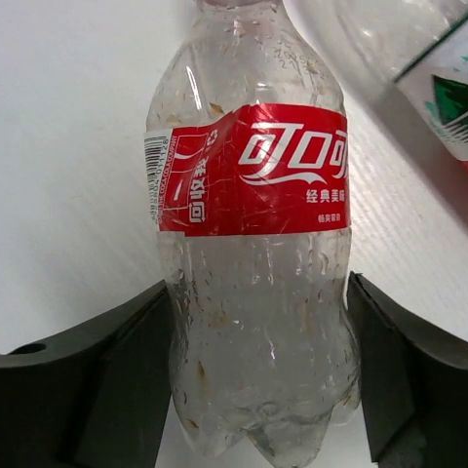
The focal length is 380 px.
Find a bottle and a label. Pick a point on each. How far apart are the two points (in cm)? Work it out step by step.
Bottle: at (247, 124), depth ≈ 9.6 cm
Label: at (261, 171), depth ≈ 9.6 cm
Gap in the image plane ≈ 1.2 cm
Depth gap = 9.6 − 9.6 = 0.0 cm
Total distance = √(gap in the image plane² + depth gap²) = √(1.2² + 0.0²) = 1.2 cm
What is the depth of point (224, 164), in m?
0.10
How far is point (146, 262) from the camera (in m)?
0.17
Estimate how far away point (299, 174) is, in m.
0.10
